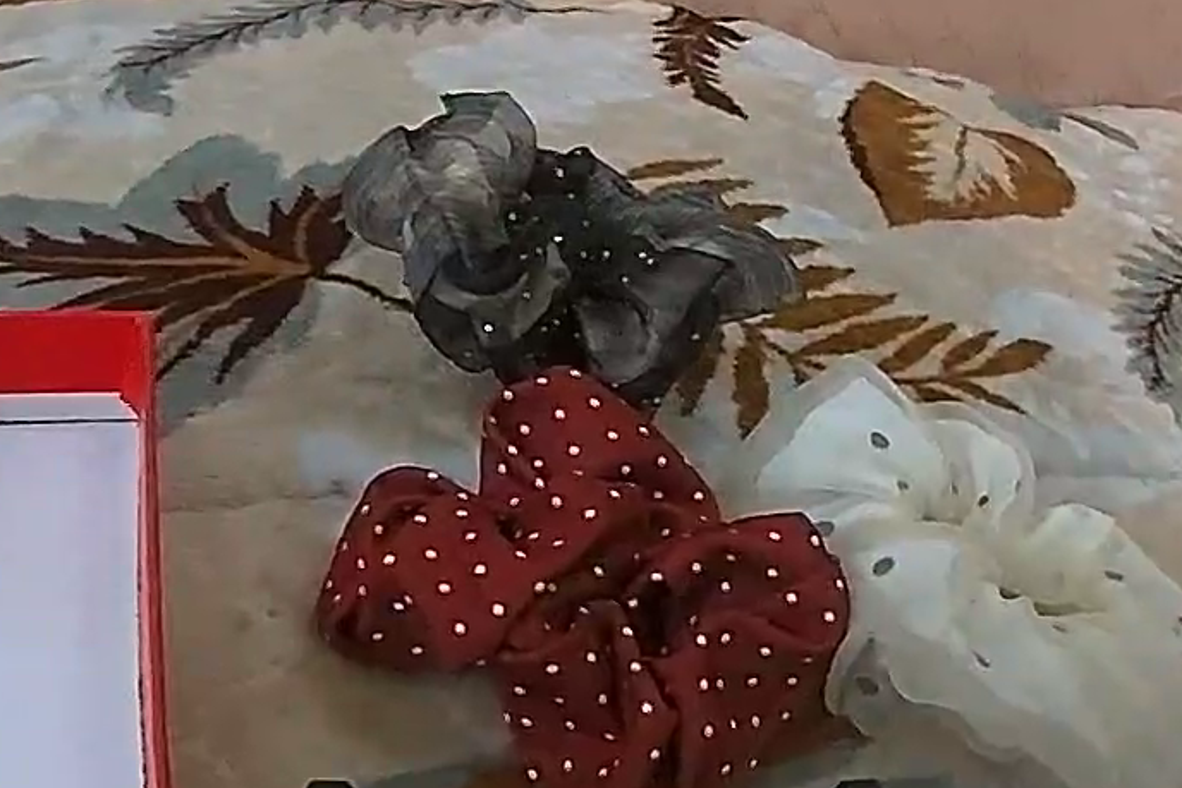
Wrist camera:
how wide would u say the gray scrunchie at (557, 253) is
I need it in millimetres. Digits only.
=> 89
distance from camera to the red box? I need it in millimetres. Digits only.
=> 163
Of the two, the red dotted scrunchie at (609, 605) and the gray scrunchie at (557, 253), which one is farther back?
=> gray scrunchie
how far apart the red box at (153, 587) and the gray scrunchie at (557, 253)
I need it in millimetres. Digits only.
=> 116
